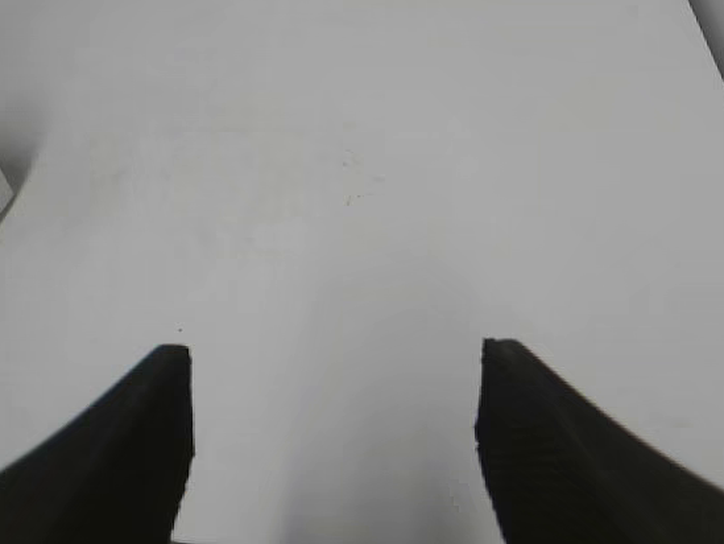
Q1. Of the two, the spot at [172, 409] and the spot at [323, 341], which one is farther back?
A1. the spot at [323, 341]

Q2. Of the two, the spot at [334, 427] and the spot at [173, 194], which one is farther back?
A2. the spot at [173, 194]

Q3. Of the two, the spot at [410, 531] and the spot at [170, 270], which one is farther back?
A3. the spot at [170, 270]

Q4. Let me know the depth of the spot at [462, 200].
A4. about 469 millimetres

Q5. What's the spatial distance between the spot at [170, 270] and the spot at [410, 531]?
A5. about 214 millimetres

